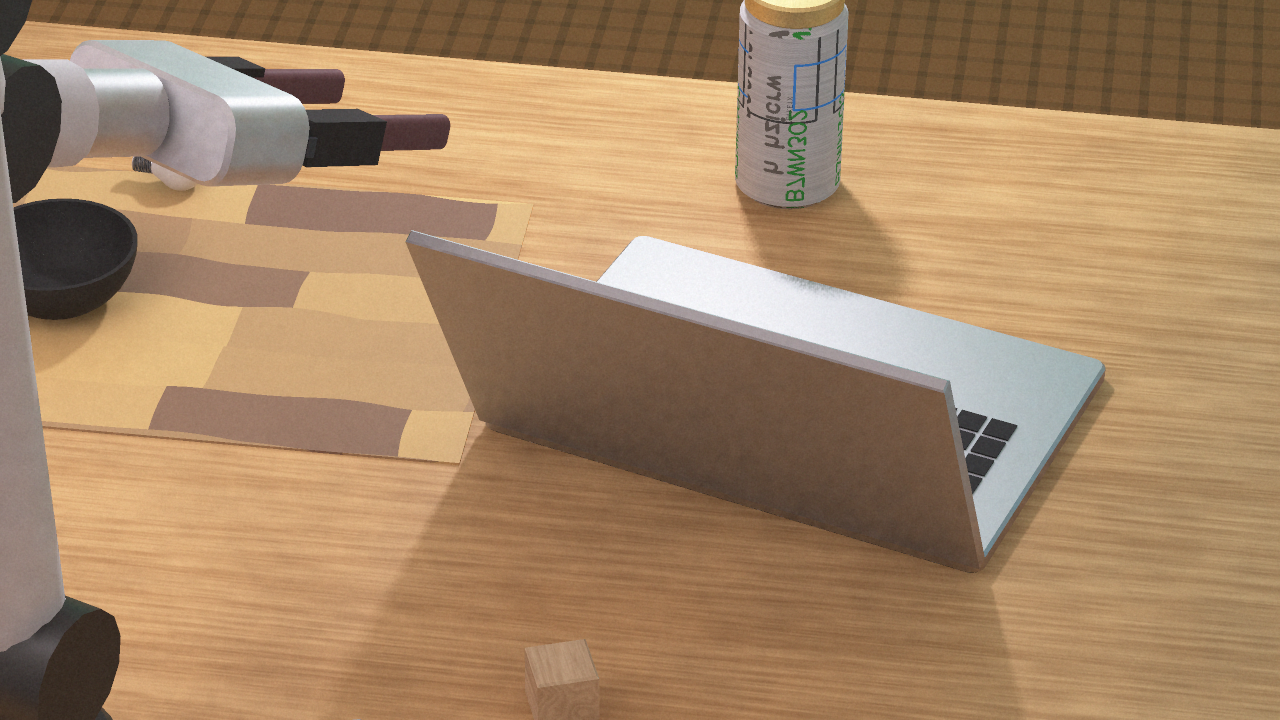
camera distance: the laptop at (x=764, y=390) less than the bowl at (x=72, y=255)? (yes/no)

Yes.

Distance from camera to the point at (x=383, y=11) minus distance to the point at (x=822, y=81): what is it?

1.57 m.

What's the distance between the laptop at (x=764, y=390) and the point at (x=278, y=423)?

0.34 m.

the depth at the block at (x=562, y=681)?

1.93 m.

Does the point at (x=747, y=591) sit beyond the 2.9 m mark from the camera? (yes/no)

No.

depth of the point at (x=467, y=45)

3.82 m.

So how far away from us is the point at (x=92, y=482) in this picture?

2.12 m.

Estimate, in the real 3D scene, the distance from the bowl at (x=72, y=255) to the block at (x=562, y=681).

0.53 m.

